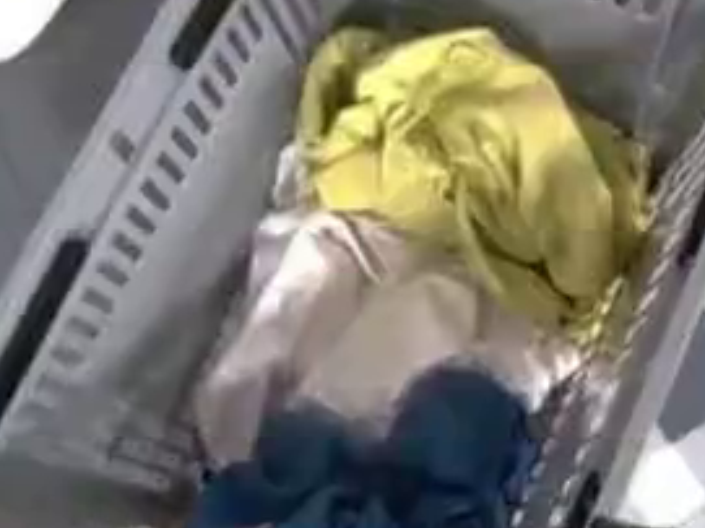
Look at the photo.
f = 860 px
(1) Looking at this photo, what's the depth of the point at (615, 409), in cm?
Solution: Maybe 37.3 centimetres.
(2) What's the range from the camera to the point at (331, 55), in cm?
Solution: I'd estimate 52.5 centimetres.
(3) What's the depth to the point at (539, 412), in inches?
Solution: Estimated at 20.9 inches.
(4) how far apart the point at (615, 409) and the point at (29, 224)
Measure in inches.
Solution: I get 19.6 inches.
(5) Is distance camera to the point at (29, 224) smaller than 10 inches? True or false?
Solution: false
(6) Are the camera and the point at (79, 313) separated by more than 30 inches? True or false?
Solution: false
